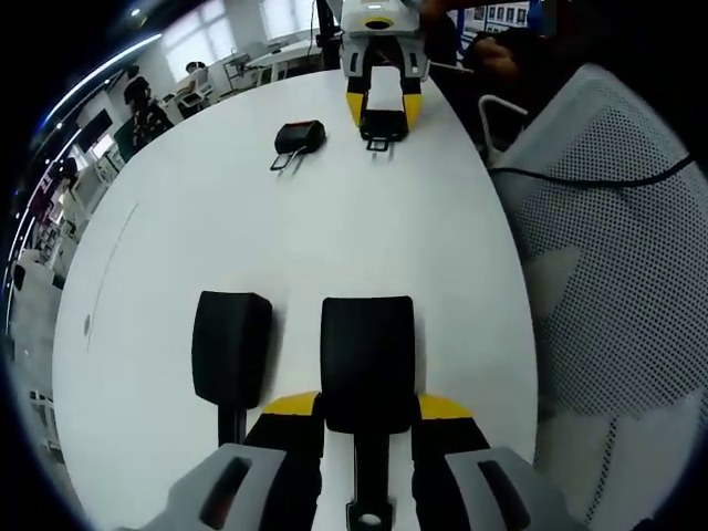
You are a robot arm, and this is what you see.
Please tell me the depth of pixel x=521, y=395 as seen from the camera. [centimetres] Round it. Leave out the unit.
12

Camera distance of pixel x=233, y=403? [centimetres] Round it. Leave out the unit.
11

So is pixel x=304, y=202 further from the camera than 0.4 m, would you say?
No.

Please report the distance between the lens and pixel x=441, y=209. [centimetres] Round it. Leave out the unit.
18

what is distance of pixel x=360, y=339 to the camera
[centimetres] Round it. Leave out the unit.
11

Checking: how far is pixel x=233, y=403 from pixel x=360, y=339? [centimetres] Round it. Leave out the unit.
9

